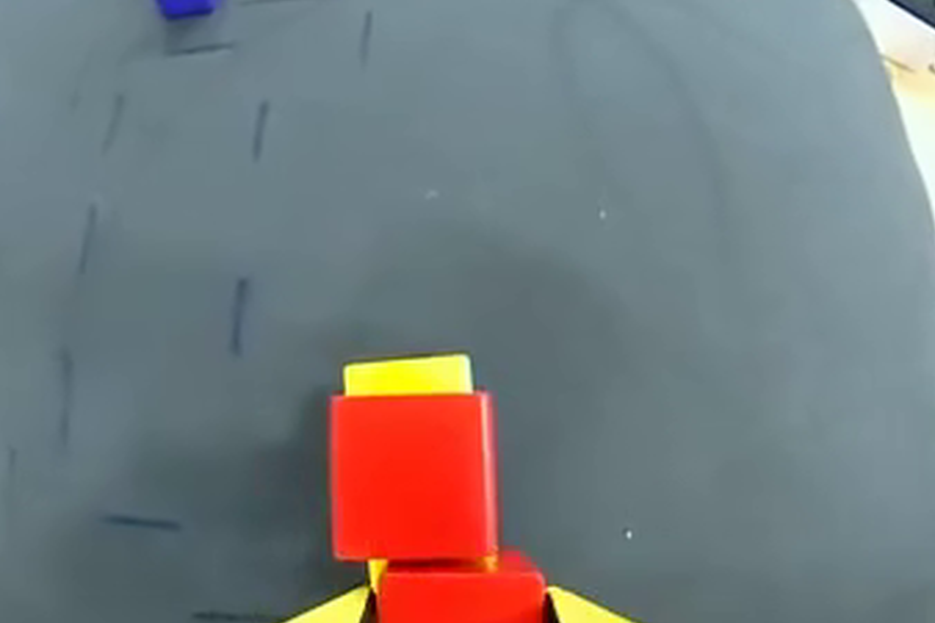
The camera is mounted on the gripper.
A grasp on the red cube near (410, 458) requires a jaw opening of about 3.0cm.
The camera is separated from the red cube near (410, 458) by 10.4cm.
